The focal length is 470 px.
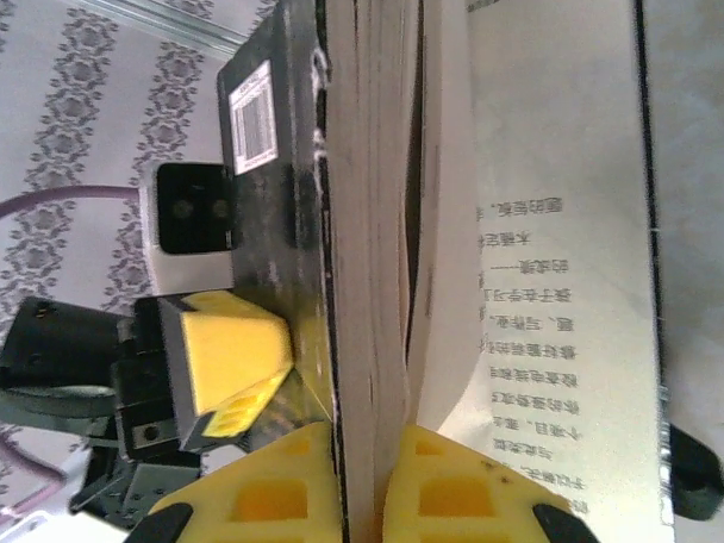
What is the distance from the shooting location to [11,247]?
671mm

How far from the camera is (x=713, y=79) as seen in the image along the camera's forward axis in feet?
1.002

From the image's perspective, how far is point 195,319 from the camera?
0.492ft

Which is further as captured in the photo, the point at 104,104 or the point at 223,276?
the point at 104,104

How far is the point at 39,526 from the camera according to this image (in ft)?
0.992

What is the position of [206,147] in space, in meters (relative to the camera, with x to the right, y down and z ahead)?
(-0.266, -0.213, 0.800)

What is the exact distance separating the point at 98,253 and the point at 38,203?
107 mm

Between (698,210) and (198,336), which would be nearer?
(198,336)

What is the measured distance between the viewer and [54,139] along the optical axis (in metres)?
0.703

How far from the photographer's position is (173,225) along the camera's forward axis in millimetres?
189

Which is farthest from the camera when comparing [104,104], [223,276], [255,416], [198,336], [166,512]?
[104,104]

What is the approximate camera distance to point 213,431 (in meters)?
0.163

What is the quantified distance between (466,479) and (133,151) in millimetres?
812

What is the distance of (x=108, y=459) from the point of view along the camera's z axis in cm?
29.4

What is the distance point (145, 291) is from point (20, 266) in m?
0.172

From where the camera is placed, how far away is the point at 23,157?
0.685 metres

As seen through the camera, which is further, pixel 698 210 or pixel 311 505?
pixel 698 210

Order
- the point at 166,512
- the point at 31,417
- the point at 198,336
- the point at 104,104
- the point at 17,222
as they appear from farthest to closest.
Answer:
the point at 104,104 > the point at 17,222 > the point at 31,417 > the point at 198,336 > the point at 166,512

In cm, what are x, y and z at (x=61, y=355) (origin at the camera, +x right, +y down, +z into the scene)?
(-15.3, 4.3, 23.7)

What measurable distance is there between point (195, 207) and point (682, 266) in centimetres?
29.8

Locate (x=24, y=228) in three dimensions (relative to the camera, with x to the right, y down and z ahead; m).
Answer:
(-0.495, -0.064, 0.680)

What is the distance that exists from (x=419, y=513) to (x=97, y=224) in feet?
2.590

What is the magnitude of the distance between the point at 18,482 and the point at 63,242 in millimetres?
333
